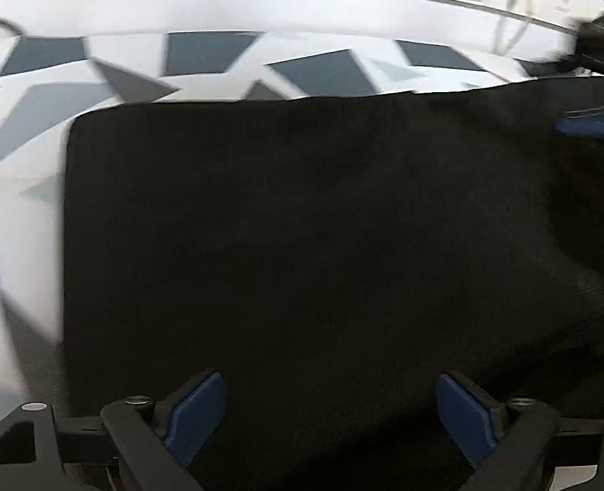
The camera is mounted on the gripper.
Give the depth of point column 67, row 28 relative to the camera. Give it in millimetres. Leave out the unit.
451
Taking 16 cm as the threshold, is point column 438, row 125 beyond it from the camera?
Yes.
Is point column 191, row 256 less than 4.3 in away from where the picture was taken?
No.
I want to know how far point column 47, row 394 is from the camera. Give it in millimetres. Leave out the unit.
195
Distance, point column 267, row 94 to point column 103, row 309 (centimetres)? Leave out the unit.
25.0
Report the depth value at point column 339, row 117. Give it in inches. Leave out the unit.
12.8
